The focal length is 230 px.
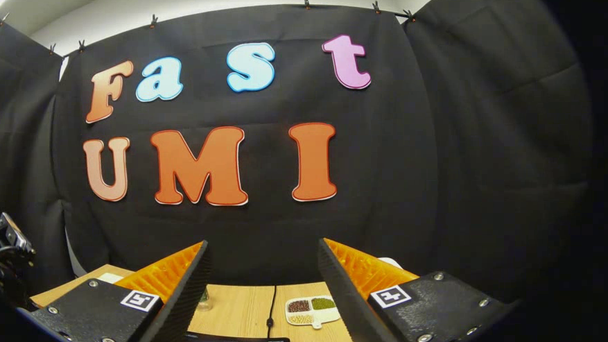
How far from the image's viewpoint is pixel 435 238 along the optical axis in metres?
0.84

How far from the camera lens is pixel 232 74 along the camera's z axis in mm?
669

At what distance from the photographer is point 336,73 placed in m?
0.74

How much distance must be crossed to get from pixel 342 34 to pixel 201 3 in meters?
1.11

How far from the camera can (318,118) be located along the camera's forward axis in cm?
72.9

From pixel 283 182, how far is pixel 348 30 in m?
0.76

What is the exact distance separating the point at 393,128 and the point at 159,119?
0.85 m

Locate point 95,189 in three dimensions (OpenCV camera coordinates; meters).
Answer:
(-0.812, 0.119, 0.593)

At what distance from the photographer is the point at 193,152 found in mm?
658

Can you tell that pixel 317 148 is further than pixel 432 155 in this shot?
No

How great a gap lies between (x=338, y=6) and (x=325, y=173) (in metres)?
0.88

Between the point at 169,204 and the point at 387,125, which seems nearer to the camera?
the point at 169,204

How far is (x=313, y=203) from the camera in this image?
0.75 metres

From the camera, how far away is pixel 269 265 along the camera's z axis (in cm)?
74.7

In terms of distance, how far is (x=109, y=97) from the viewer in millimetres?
587

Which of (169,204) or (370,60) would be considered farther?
(370,60)

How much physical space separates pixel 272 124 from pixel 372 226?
560mm

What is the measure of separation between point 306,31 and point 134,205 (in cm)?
102.3

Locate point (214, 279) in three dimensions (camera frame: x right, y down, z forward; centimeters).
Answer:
(-31.4, 48.9, 71.8)

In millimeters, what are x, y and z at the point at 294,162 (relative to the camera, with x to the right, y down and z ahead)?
(-31, -30, 726)

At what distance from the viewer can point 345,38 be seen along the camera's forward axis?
0.75 m
